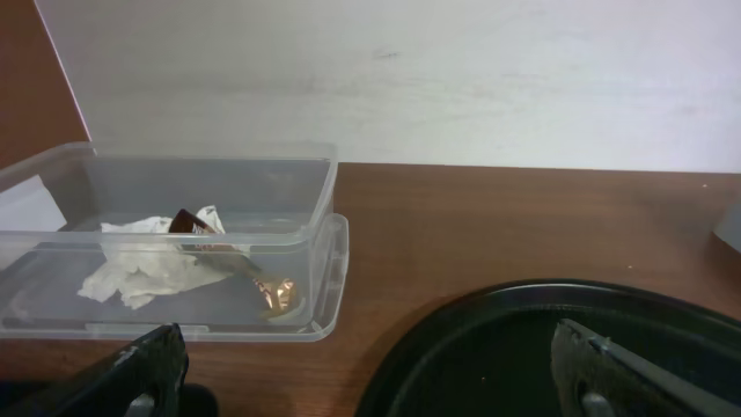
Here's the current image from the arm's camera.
Query: What left/right and up/down correction puts the shallow black tray at (467, 366) dead ahead of the jaws in meters?
Result: Right 0.073 m, then down 0.158 m.
Query: How far away along the pointing direction is the shallow black tray at (467, 366) from the gripper fingertips in meters?
Result: About 0.130 m.
